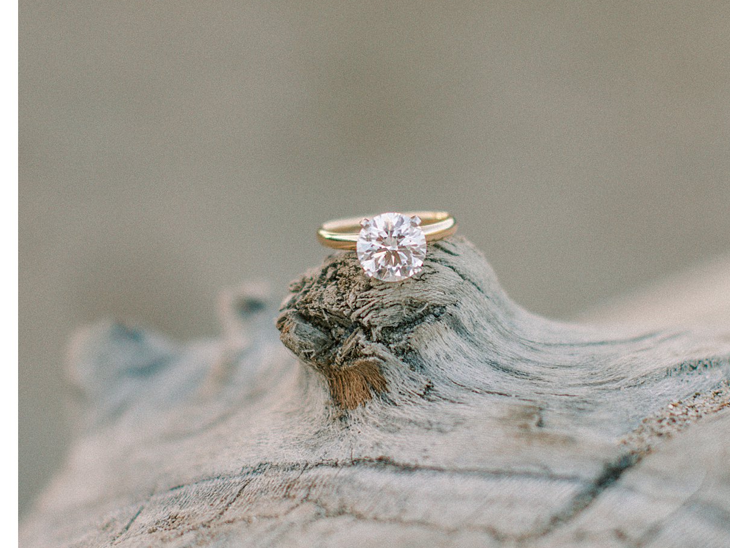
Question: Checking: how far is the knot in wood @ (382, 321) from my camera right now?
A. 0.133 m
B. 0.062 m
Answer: A

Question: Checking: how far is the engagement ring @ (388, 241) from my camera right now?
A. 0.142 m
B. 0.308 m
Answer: A

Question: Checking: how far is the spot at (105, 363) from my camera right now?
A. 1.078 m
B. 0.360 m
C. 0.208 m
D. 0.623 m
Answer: C

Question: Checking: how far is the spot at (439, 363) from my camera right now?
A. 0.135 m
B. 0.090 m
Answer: A

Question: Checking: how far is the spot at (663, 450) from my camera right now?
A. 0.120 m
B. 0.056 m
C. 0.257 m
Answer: A

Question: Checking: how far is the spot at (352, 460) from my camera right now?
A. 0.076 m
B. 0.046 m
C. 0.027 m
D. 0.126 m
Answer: D

